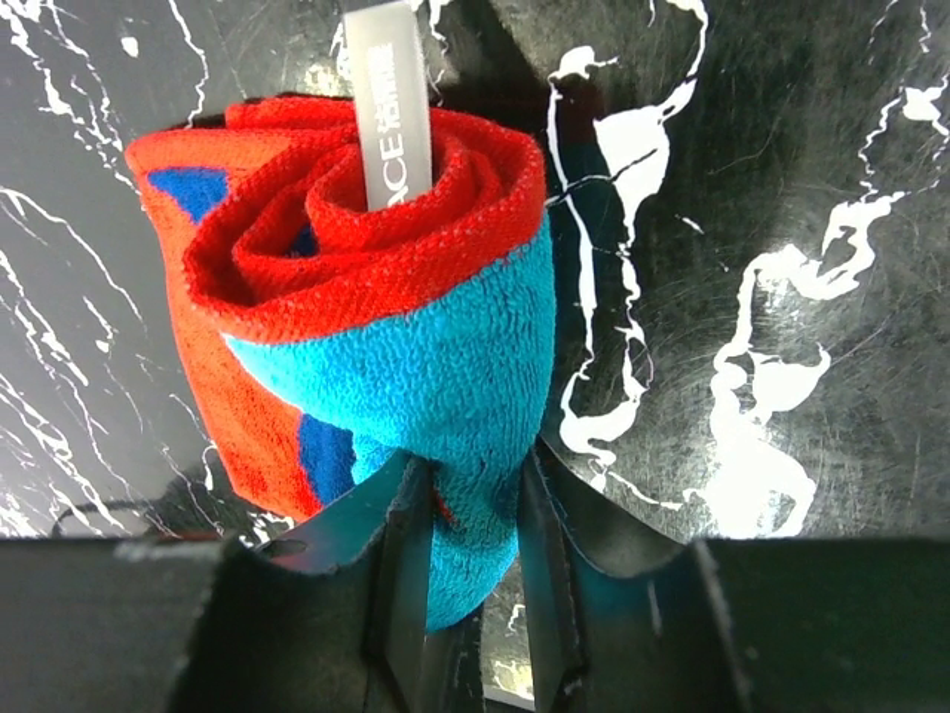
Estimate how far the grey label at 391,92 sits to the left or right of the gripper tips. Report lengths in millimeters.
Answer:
That's 14 mm left.
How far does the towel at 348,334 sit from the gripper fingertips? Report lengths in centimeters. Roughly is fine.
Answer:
My estimate: 6 cm.
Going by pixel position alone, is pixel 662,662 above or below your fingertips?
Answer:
In the picture, pixel 662,662 is below the fingertips.
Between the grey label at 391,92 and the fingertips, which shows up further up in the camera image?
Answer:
The grey label at 391,92 is further up in the camera image.
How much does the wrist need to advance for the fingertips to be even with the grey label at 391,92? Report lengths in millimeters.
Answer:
Around 19 mm to go.
